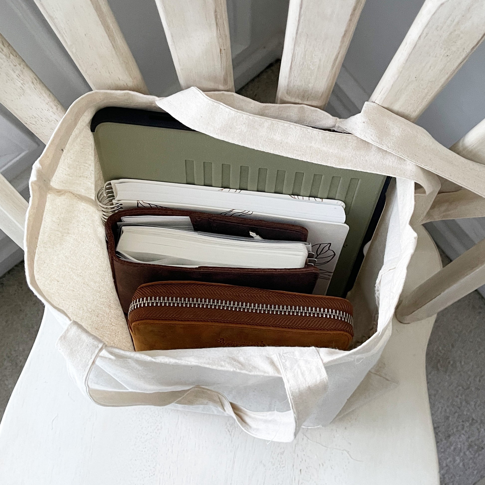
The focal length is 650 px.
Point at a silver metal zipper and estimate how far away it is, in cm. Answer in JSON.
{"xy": [238, 306], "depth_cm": 55.1}
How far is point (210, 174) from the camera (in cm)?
58.0
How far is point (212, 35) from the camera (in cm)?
47.5
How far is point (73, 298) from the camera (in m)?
0.559
